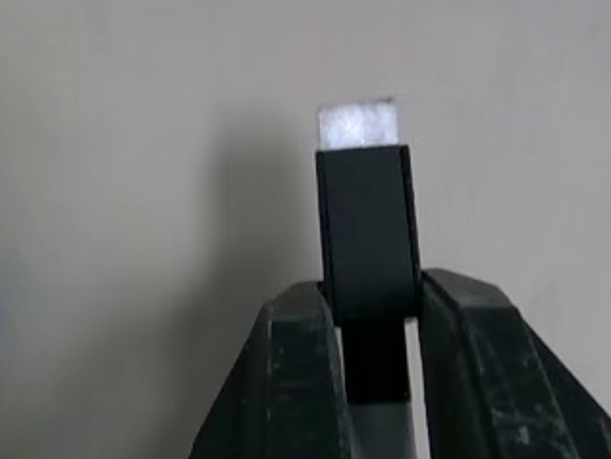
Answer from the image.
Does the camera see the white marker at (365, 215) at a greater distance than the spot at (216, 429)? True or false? True
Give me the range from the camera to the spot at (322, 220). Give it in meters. 0.101 m or so.
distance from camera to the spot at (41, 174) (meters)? I'd estimate 0.123 m.
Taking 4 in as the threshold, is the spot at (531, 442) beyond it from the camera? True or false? False
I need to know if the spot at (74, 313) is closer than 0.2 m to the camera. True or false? True
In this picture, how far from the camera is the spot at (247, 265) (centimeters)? 12.3 cm.
